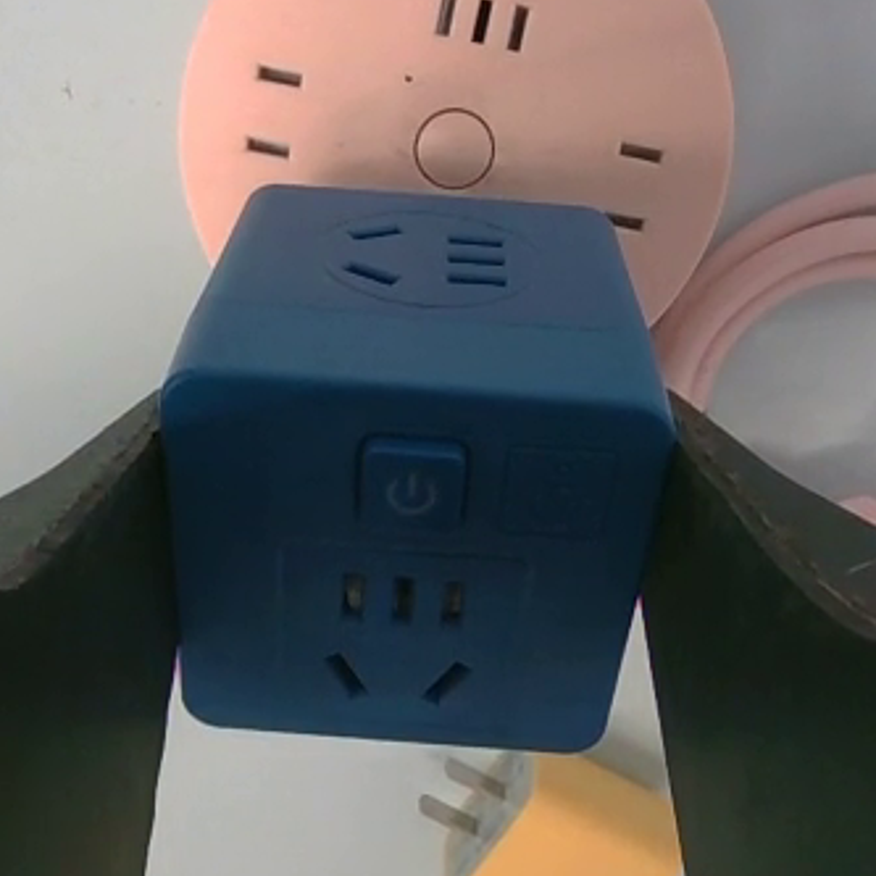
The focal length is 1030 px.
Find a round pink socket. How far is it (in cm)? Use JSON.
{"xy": [464, 22], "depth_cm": 18.1}
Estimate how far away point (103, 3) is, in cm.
20.4
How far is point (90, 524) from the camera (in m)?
0.097
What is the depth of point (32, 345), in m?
0.224
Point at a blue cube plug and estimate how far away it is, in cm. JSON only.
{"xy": [416, 416], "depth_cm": 11.8}
